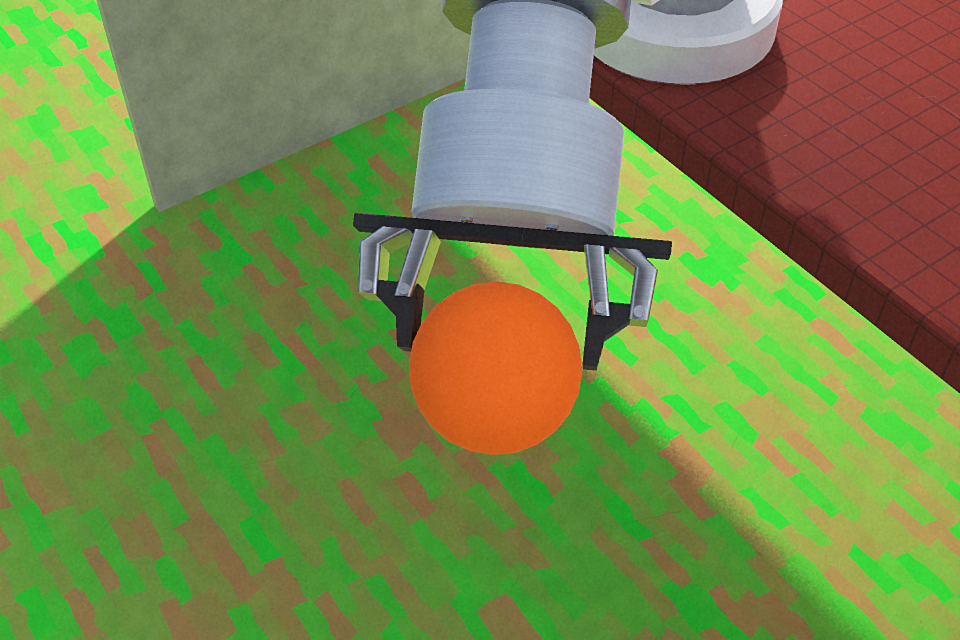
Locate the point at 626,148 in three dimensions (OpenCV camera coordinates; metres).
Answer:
(0.263, -0.307, 2.124)

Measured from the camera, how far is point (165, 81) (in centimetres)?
185.9

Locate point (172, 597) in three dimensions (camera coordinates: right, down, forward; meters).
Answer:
(-0.398, 0.359, 1.532)

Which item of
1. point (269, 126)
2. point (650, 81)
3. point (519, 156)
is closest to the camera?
point (519, 156)

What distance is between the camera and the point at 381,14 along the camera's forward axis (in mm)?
2038

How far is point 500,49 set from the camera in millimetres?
470

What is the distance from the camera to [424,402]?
18.00 inches

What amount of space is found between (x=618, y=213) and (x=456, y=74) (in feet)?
1.507

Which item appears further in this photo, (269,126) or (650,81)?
(269,126)

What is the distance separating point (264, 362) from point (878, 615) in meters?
0.935

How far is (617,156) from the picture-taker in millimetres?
473

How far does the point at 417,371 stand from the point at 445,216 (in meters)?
0.064

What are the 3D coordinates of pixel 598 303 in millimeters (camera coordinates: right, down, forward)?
(46, -6, 464)

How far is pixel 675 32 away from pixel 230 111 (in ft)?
4.493

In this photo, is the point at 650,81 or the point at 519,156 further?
the point at 650,81

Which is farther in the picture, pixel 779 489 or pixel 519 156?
pixel 779 489

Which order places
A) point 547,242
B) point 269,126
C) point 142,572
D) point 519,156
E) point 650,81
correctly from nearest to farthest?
point 519,156
point 547,242
point 650,81
point 142,572
point 269,126

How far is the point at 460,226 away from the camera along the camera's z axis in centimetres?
48.1

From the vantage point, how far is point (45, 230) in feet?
6.519

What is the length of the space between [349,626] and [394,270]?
2.065 feet

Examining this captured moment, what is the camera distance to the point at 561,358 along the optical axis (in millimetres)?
450

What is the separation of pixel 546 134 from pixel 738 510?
49.59 inches

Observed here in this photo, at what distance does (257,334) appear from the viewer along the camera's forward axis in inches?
72.13
